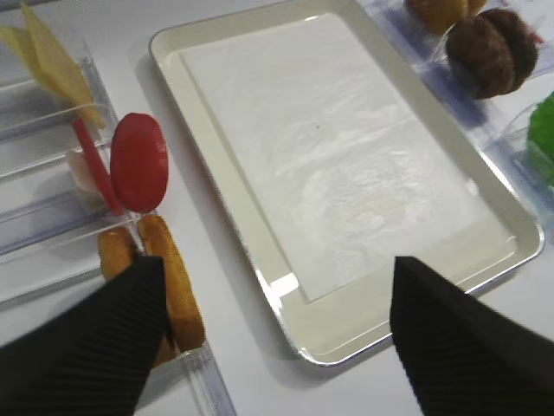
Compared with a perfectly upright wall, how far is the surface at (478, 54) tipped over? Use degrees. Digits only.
21

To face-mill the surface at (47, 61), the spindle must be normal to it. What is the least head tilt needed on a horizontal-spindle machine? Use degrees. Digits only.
17

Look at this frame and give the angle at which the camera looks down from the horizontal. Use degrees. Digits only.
64

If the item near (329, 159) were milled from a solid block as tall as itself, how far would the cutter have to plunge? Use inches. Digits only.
0.6

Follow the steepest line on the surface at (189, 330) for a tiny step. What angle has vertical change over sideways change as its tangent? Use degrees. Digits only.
61

